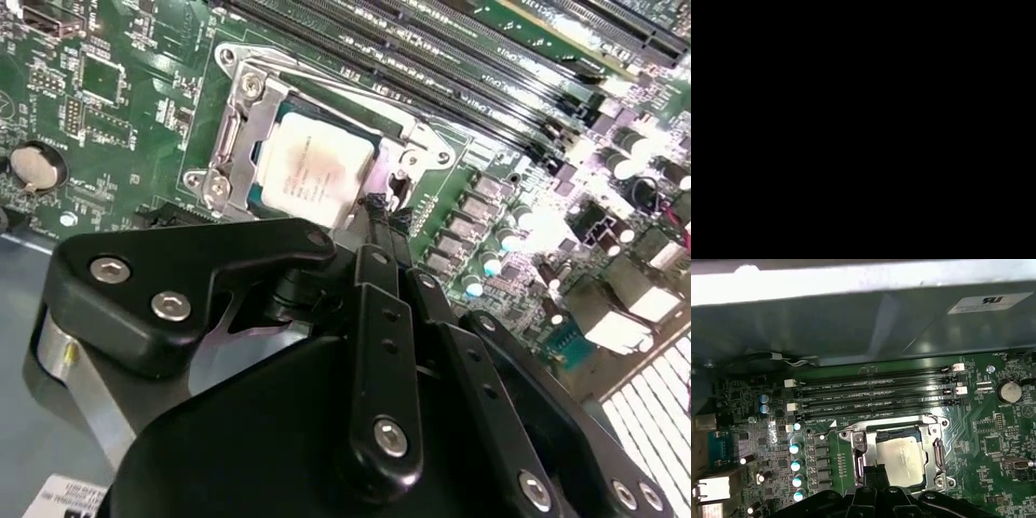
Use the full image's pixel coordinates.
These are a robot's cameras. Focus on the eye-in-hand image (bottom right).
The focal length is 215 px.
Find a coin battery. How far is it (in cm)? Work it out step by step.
Location: (1008, 390)
Endpoints: (995, 391), (1021, 391)
Apparent size = 1021 - 995 = 26 px
Physical size: about 2.3 cm
Depth = focal length * physical size / apparent size = 215 * 2.3 / 26 = 19.0 cm
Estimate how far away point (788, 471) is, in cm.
19.2
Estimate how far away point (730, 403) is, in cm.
19.3
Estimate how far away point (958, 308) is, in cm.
9.7
